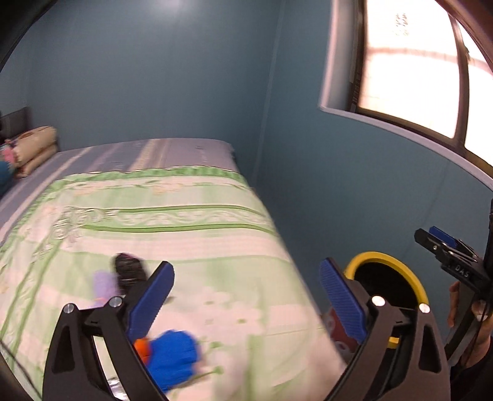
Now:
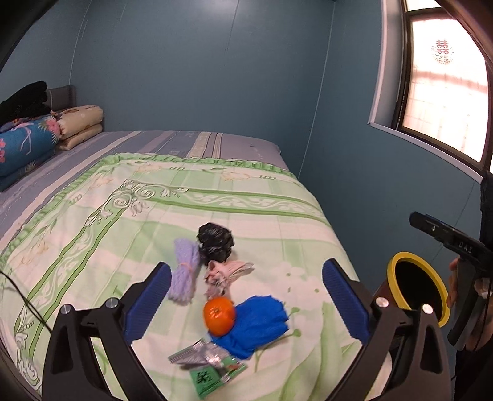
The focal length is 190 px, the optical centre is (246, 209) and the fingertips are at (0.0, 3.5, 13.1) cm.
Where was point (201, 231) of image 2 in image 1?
[116, 262]
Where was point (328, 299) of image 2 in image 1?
[257, 329]
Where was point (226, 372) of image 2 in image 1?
out of view
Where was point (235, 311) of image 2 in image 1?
[151, 347]
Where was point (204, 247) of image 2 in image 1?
[119, 279]
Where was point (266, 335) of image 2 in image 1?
[174, 377]
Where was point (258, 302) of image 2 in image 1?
[169, 339]
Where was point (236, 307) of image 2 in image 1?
[151, 342]
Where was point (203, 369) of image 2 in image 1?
out of view
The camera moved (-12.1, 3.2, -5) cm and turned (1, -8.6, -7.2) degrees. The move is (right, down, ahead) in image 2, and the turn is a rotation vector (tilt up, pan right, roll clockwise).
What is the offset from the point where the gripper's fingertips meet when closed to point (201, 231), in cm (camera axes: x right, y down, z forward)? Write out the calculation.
Same point in image 1: (116, 262)
Lens distortion: too large to triangulate
Depth ≈ 35.3 cm
Right of the camera = (x − centre x) × depth ÷ focal length = (201 − 246) × 35.3 ÷ 190 = -8.4 cm
Down from the camera = (y − centre y) × depth ÷ focal length = (231 − 209) × 35.3 ÷ 190 = 4.1 cm
Offset = (right, down, depth) − fingertips = (-8.4, 4.1, 35.3) − (0.0, 3.5, 13.1) = (-8.4, 0.6, 22.2) cm
Between the fingers? no
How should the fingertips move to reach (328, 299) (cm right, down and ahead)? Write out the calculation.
Same point in image 1: (257, 329)
Lens distortion: too large to triangulate
Depth ≈ 29.8 cm
Right of the camera ≈ 15.1 cm
Down from the camera ≈ 16.4 cm
Offset = (right, down, depth) − fingertips = (15.1, 16.4, 29.8) − (0.0, 3.5, 13.1) = (15.1, 12.9, 16.7) cm
Between the fingers? no
